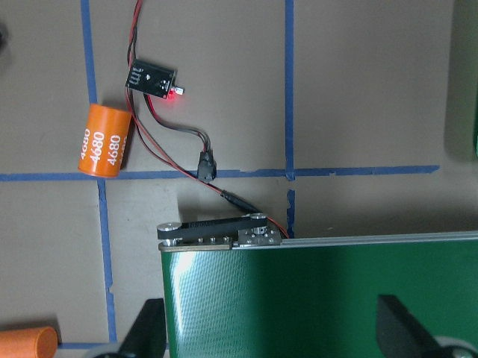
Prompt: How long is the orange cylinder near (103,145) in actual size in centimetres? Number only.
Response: 8.1

